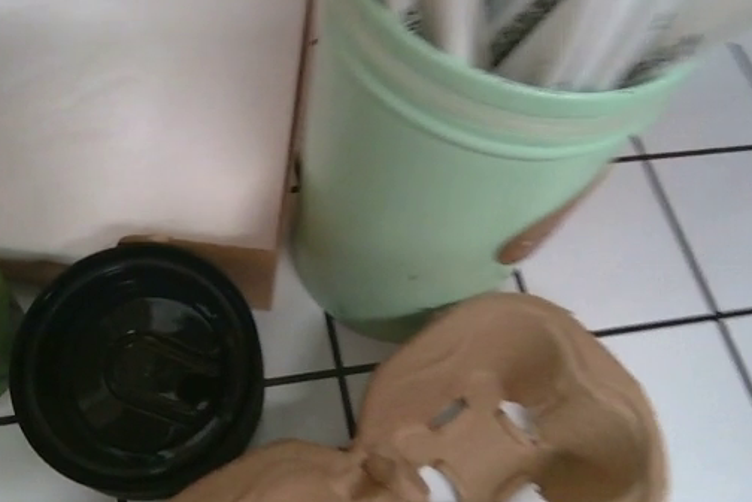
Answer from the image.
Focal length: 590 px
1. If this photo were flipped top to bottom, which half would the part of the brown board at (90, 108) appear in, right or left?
left
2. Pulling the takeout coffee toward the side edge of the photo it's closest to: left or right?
left
